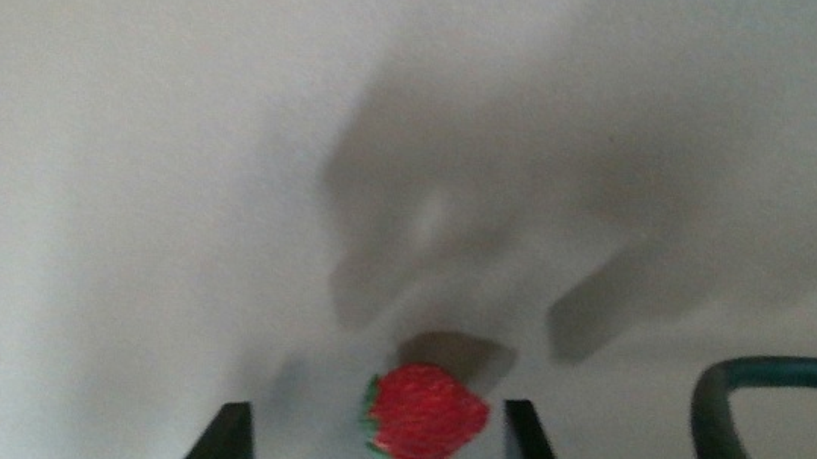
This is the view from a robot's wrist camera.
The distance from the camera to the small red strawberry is 169 millimetres.
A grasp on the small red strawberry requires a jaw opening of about 33 millimetres.
